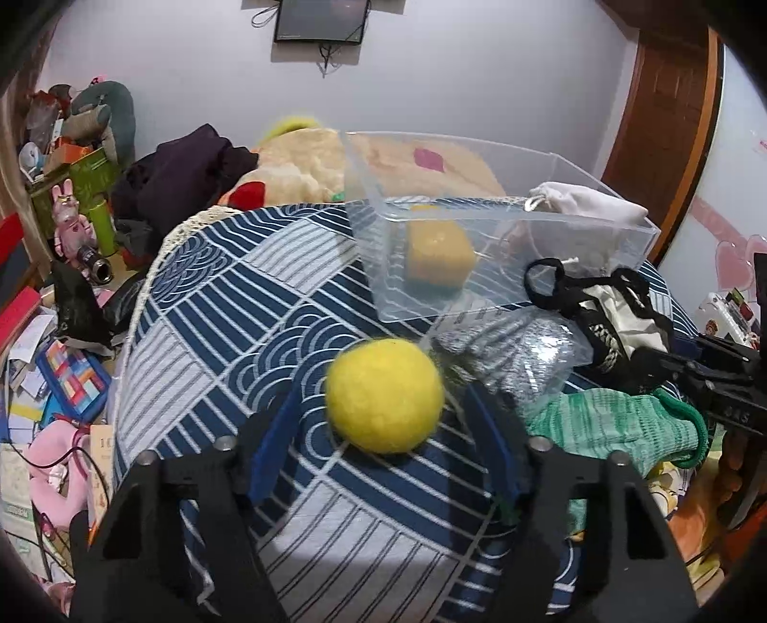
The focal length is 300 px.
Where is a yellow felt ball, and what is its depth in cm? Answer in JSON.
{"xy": [384, 396], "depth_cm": 10.2}
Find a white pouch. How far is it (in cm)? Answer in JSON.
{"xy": [590, 204], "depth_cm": 17.6}
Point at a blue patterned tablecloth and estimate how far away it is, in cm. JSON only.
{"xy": [211, 297], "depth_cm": 17.7}
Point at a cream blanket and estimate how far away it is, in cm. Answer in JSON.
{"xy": [297, 163], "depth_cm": 59.5}
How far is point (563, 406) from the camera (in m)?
0.117
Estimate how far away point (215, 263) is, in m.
0.202
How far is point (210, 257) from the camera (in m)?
0.207
